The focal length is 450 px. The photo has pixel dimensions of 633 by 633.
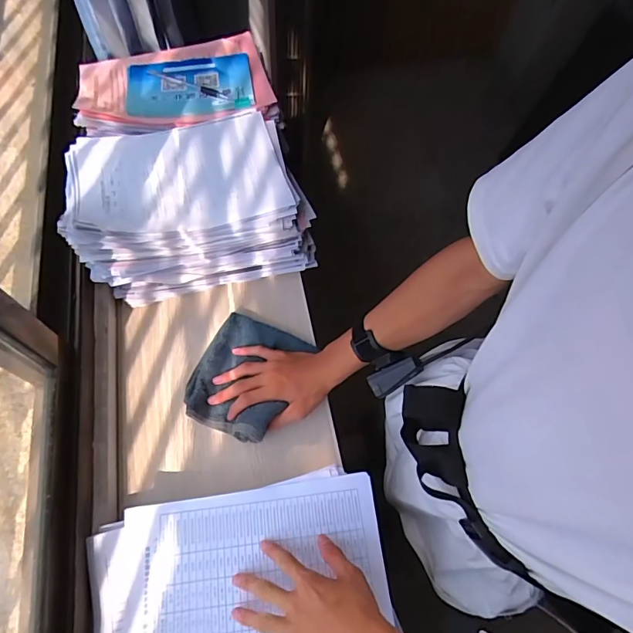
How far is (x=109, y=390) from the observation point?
65.0 cm

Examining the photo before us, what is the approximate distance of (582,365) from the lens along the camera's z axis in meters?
0.294

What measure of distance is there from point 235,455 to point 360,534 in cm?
20.3

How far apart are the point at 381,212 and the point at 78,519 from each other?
6.091 ft

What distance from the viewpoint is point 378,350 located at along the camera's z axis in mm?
565

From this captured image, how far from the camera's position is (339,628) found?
1.344 feet

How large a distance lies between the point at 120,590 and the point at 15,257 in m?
0.547

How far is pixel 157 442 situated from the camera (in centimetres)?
63.0

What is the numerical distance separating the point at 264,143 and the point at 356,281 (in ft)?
4.505

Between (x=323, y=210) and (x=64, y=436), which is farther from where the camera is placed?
(x=323, y=210)

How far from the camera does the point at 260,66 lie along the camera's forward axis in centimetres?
87.6

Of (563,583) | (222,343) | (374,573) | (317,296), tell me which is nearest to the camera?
(563,583)

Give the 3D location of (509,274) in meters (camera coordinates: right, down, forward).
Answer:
(0.178, -0.039, 0.411)

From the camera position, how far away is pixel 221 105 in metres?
0.771

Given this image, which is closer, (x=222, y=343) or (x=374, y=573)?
(x=374, y=573)

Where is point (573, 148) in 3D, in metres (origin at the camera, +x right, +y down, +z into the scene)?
(0.182, -0.119, 0.316)

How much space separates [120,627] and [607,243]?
0.601 metres

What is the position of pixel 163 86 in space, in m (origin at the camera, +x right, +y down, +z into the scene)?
(-0.274, -0.411, 0.797)

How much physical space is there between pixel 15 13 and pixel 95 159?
0.678 m

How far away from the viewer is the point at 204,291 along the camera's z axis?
741mm

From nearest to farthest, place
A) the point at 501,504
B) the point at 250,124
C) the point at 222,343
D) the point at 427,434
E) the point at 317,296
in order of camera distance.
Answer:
the point at 501,504, the point at 427,434, the point at 222,343, the point at 250,124, the point at 317,296

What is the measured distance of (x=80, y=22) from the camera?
0.804m

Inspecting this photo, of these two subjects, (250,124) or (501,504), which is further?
(250,124)
